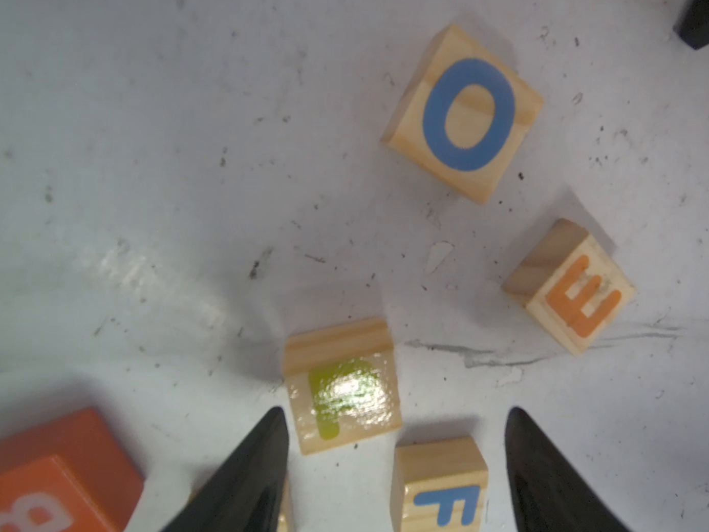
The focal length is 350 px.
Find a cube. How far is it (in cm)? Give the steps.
Location: (567, 284)
Edge pixels: (533, 250), (611, 321)
Size in the image = √((611 - 533)² + (321 - 250)²) = 105 px
True size ≈ 3.3 cm
Distance = focal length · true size / size in the image = 350 · 3.3 / 105 = 11.0 cm
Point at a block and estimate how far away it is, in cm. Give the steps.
Location: (468, 109)
Edge pixels: (410, 80), (519, 145)
Size in the image = √((519 - 410)² + (145 - 80)²) = 127 px
True size ≈ 3.1 cm
Distance = focal length · true size / size in the image = 350 · 3.1 / 127 = 8.5 cm
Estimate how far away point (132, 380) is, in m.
0.096
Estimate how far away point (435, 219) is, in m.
0.105
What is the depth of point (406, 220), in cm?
10.3
